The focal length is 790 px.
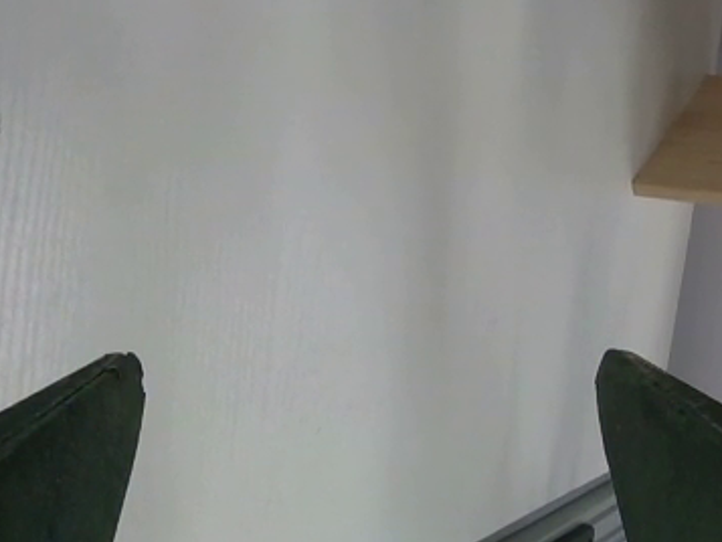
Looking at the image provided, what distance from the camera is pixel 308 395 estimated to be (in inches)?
16.76

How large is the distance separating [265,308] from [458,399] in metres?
0.203

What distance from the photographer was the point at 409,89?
445 millimetres

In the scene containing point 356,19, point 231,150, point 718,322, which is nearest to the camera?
point 231,150

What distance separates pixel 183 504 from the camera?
1.222 feet

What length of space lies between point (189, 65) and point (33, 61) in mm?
68

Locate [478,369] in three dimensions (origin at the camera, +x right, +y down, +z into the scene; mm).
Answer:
(82, 69, 556)

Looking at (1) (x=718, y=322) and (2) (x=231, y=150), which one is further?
(1) (x=718, y=322)

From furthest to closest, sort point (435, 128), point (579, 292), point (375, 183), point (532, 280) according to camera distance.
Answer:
point (579, 292)
point (532, 280)
point (435, 128)
point (375, 183)

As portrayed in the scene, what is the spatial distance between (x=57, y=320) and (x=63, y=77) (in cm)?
9.2

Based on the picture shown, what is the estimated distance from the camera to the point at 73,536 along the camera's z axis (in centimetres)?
11.7

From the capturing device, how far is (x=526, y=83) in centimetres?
54.0

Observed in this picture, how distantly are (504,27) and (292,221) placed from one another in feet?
0.708

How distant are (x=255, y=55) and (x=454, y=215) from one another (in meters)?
0.188

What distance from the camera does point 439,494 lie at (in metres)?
0.548

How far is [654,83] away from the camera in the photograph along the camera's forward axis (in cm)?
70.5

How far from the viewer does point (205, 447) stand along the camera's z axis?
14.81 inches

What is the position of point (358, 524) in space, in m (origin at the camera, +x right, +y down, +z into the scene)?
(-0.001, 0.155, 0.482)

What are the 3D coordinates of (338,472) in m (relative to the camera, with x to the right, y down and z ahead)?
(-0.013, 0.117, 0.458)

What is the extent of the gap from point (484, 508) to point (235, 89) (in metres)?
0.392

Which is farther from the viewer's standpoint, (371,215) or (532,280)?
(532,280)

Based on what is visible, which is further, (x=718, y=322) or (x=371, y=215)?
(x=718, y=322)

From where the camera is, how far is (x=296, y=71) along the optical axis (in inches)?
14.91
